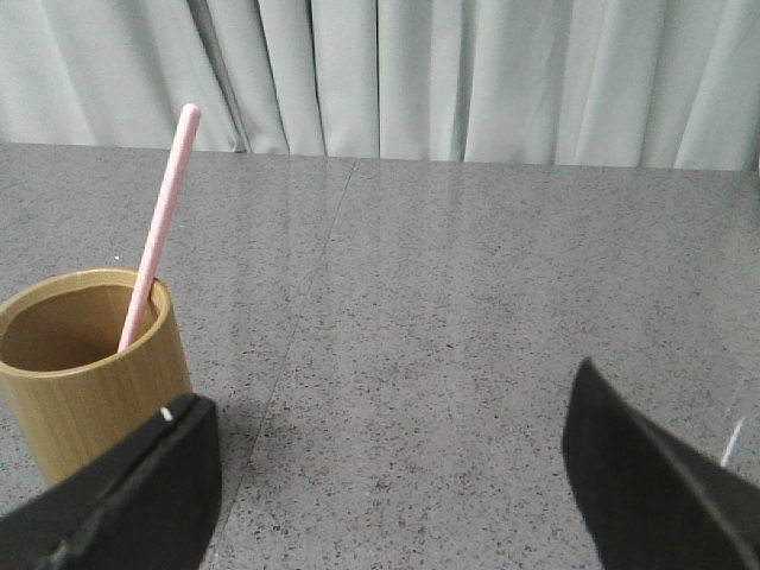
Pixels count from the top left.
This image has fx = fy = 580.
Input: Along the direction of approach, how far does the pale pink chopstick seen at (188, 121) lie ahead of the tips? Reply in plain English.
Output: I'd say 175 millimeters.
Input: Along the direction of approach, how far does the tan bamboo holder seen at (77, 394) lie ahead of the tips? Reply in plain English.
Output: I'd say 119 millimeters.
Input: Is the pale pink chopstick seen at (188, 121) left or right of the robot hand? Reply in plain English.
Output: From what I can see, left.
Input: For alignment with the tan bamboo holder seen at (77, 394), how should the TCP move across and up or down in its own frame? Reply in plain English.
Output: To line the gripper up with the tan bamboo holder seen at (77, 394) in its own frame, it should move 132 millimeters left and 67 millimeters down.
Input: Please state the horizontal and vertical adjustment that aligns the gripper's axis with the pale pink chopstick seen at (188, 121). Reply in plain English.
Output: Aligning the claw with the pale pink chopstick seen at (188, 121) in gripper coordinates takes 90 millimeters left and 41 millimeters up.
